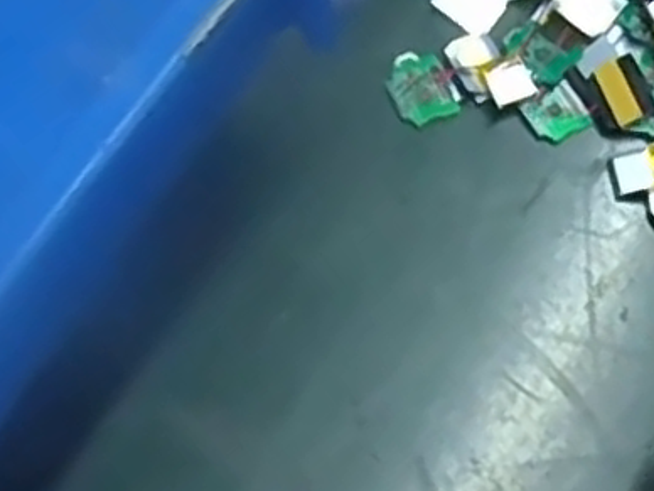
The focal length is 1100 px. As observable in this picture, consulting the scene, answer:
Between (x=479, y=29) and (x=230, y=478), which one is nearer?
(x=230, y=478)

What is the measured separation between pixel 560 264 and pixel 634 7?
93mm

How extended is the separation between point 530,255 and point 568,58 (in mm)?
70

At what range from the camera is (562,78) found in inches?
14.11

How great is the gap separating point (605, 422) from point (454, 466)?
0.046 meters

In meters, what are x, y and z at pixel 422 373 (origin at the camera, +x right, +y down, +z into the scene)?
(0.028, 0.038, 0.330)

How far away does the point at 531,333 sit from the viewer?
0.332 meters

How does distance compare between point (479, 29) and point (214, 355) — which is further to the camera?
point (479, 29)

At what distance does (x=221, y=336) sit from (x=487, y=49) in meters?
0.131

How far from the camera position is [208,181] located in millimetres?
350

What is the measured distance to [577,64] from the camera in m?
0.358

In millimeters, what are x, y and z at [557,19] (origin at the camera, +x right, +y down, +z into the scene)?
(78, -76, 364)

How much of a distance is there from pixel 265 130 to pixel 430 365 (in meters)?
0.092

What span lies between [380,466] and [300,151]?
0.102 metres

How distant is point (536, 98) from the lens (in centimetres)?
35.6

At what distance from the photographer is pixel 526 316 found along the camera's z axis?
1.096 ft

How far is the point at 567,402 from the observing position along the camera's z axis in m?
0.323

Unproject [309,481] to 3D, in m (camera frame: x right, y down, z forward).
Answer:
(-0.005, 0.066, 0.317)

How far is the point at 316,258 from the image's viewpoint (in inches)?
13.50

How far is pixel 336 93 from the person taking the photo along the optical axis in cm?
36.1

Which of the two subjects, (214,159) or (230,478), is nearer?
(230,478)
